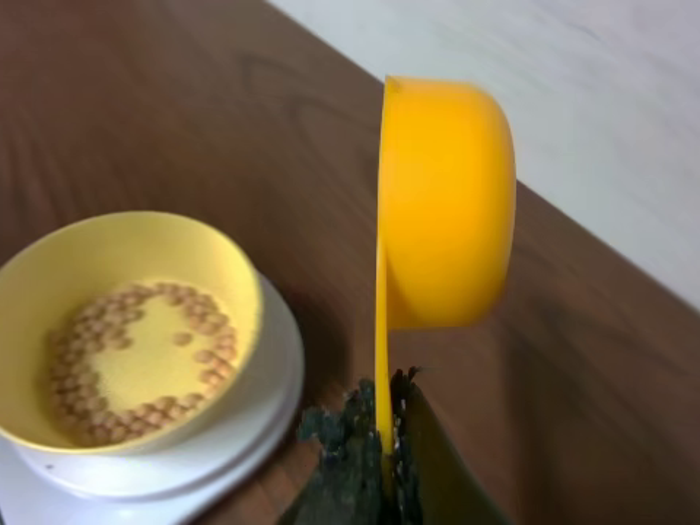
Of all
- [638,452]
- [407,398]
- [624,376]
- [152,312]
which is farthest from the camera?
[624,376]

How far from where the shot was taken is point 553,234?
1.301 feet

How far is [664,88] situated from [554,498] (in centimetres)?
27.4

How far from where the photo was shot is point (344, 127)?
0.454 metres

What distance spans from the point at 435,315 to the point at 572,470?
0.229 metres

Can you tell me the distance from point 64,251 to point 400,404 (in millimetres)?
216

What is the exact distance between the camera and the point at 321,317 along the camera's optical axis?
31.9cm

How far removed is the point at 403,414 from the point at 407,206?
0.041 m

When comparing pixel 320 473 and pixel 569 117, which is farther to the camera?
pixel 569 117

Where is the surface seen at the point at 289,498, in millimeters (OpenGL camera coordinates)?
(-31, -123, -247)

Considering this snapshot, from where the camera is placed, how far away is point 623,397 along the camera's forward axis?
0.308 m

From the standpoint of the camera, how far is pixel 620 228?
1.246 feet

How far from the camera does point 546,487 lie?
265mm

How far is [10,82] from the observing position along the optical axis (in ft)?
1.423

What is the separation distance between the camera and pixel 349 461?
6.5cm

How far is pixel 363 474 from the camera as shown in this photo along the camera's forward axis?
0.062 m

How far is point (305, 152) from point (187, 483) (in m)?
0.288

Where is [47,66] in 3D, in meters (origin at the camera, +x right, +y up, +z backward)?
(-0.285, 0.185, -0.455)

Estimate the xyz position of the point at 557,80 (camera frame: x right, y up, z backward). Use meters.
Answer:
(0.164, 0.143, -0.363)

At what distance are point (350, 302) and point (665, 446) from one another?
222 mm

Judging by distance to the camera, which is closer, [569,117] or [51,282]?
[51,282]

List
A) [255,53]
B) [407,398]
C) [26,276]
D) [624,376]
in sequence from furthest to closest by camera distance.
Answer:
[255,53]
[624,376]
[26,276]
[407,398]

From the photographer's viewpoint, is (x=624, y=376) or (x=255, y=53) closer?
(x=624, y=376)
